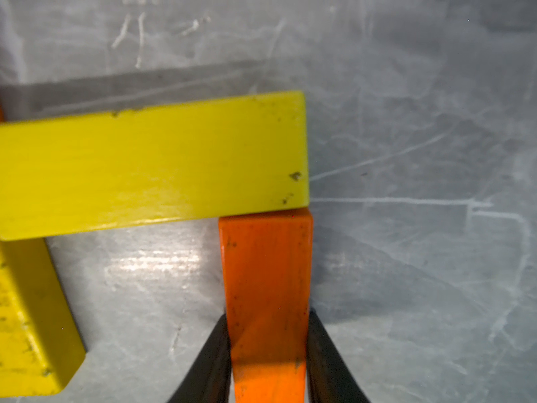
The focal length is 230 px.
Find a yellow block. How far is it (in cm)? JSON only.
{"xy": [17, 342], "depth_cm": 7.7}
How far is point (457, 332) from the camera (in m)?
0.10
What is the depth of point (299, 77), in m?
0.07
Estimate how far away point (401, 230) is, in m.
0.09
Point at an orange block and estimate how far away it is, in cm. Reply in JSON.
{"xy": [266, 241], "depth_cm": 7.0}
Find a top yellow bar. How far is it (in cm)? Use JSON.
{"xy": [207, 158], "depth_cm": 6.1}
